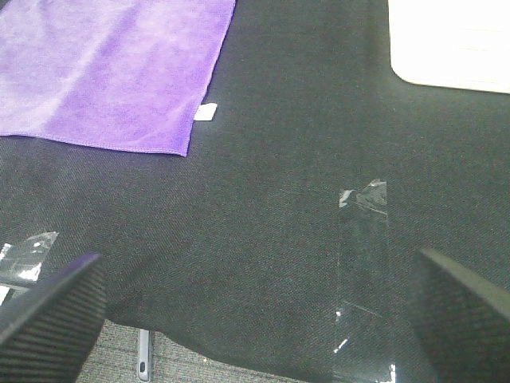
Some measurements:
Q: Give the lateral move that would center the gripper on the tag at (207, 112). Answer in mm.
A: Close to 46 mm to the left.
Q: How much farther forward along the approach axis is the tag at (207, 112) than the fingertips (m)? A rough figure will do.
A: The tag at (207, 112) is 0.34 m ahead.
